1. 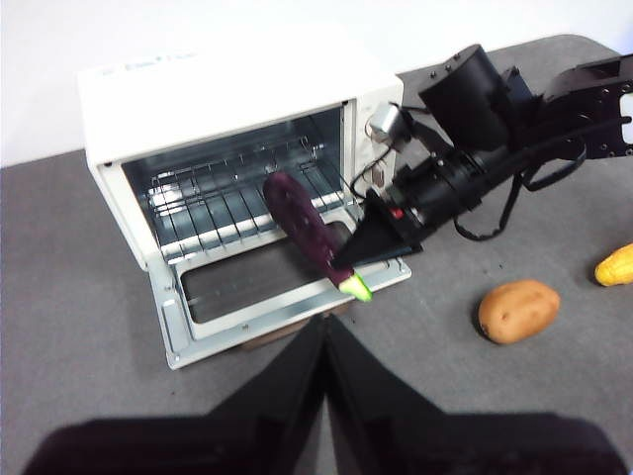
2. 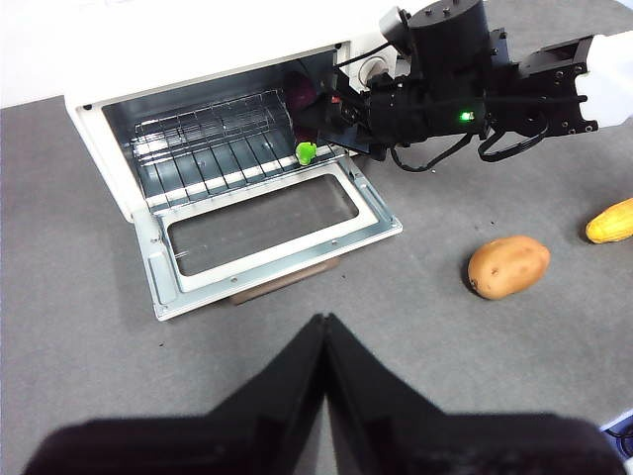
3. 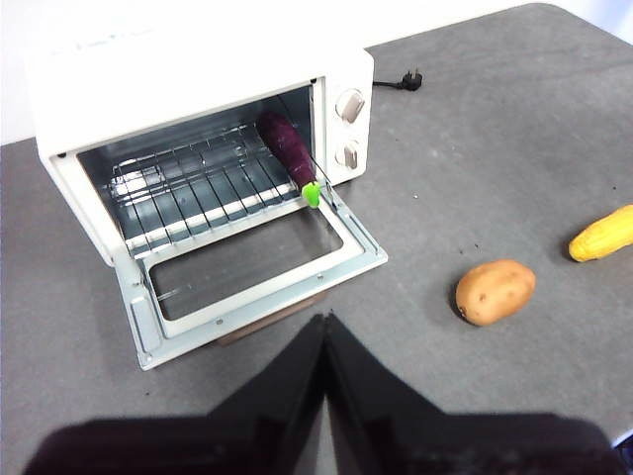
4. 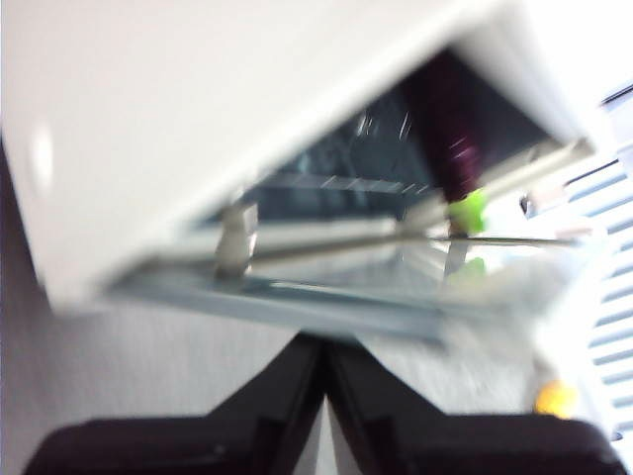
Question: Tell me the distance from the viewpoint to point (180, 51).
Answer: ~12.0 centimeters.

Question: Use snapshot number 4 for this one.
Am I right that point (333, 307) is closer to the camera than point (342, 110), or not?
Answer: Nope.

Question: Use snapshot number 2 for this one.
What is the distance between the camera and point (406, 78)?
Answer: ~46.3 centimeters.

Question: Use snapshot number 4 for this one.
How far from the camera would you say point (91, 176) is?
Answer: ~14.0 centimeters.

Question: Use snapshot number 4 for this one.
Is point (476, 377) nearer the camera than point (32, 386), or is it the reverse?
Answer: Point (32, 386).

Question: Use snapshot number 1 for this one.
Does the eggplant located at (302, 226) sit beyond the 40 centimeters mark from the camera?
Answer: Yep.

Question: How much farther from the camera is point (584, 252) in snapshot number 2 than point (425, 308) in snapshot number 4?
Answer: 39.9 centimeters.

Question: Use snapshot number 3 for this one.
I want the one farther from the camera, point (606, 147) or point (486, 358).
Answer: Point (606, 147).

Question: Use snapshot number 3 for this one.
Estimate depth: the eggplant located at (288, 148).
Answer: ~55.0 centimeters.

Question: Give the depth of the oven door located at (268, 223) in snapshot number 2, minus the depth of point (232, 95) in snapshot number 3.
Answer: 13.6 centimeters.

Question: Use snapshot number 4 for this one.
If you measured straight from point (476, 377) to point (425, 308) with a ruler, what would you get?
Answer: ~37.8 centimeters.

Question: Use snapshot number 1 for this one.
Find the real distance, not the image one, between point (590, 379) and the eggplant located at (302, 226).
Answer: ~35.7 centimeters.

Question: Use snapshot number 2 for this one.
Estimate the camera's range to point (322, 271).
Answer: ~55.1 centimeters.

